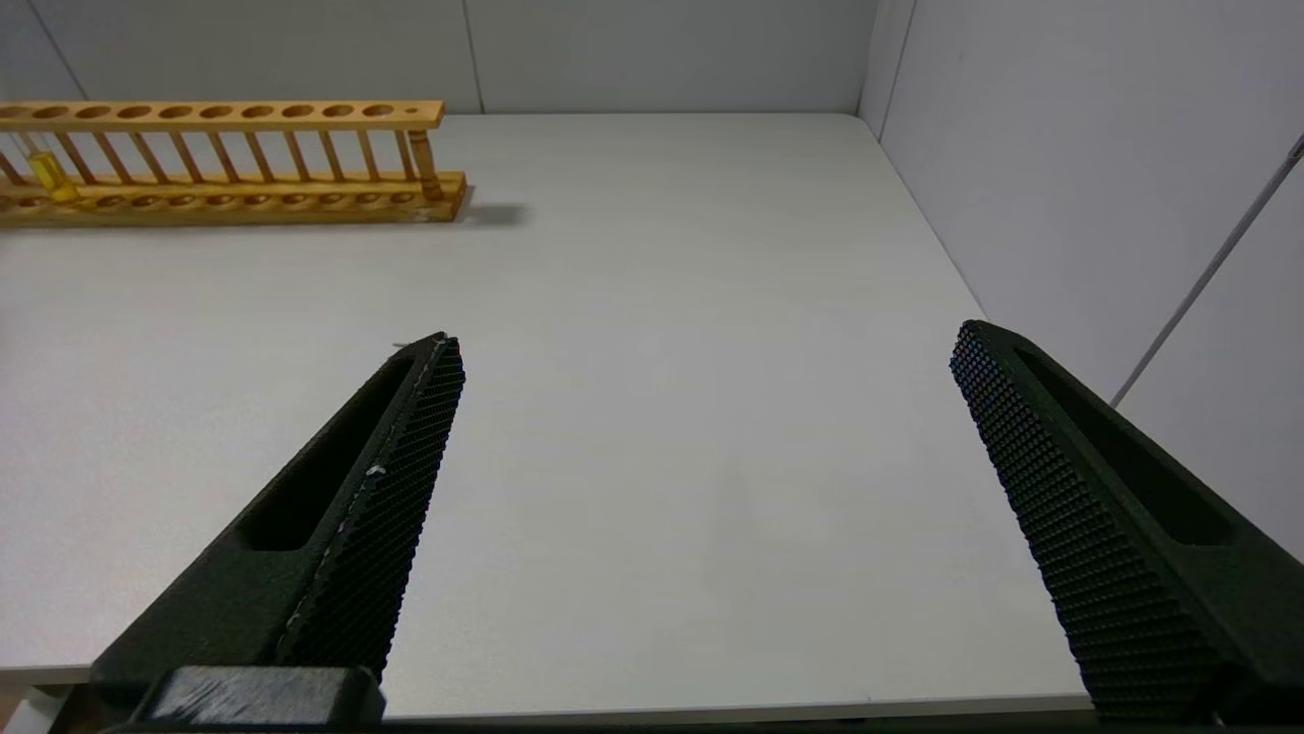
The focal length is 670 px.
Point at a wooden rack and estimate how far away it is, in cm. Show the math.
Location: (124, 197)
Endpoints: (233, 102), (233, 223)
Size in pixels = 223 - 102 = 121 px
Real size: about 9.3 cm
Distance from the camera = focal length * real size / size in pixels = 670 * 9.3 / 121 = 51.5 cm
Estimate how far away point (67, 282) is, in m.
0.43
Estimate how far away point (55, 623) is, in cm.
22.9
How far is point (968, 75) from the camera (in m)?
0.52
